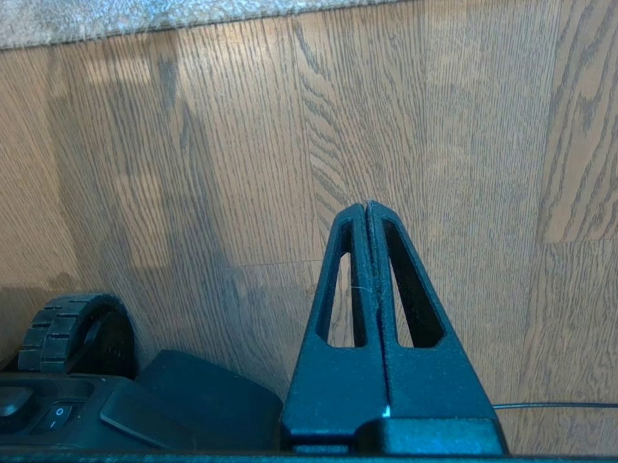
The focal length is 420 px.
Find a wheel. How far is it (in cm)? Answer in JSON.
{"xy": [80, 333], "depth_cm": 45.7}
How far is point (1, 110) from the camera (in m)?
0.449
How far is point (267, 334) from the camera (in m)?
0.559
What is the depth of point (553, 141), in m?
0.434
